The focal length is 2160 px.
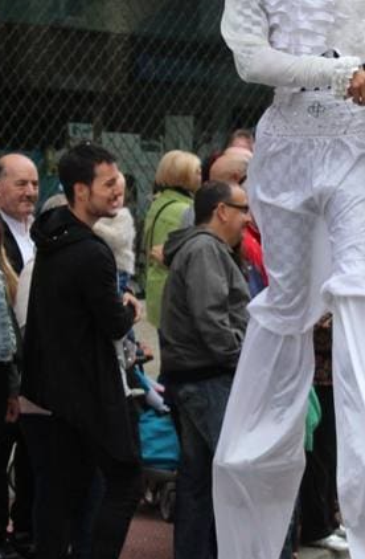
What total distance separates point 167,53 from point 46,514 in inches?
343

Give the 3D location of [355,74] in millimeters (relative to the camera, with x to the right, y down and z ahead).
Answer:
(444, -526, 5556)

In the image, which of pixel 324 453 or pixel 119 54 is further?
pixel 119 54

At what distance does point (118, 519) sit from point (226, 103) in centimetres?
962

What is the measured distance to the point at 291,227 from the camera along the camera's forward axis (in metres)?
5.84

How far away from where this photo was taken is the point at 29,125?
14.8 m

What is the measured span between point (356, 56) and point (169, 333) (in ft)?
9.96

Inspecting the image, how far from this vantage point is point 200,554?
340 inches

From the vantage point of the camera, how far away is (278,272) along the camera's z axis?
231 inches

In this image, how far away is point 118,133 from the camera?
15.7 metres

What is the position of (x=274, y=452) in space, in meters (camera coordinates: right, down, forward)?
(0.25, 0.48, 5.99)

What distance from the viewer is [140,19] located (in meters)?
16.1

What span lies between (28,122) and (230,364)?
21.5 ft

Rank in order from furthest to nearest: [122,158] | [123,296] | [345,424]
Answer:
[122,158] → [123,296] → [345,424]

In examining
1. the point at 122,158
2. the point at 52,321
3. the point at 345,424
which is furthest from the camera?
the point at 122,158

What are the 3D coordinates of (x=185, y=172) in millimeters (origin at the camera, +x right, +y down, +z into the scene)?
(16, -525, 10679)

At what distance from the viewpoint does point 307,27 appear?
582 cm

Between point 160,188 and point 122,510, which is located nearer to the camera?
point 122,510

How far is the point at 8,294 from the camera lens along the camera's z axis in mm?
8501

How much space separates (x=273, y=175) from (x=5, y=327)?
2.71 m

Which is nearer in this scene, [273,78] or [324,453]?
[273,78]

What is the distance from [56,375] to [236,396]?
190cm

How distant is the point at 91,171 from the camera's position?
25.6ft
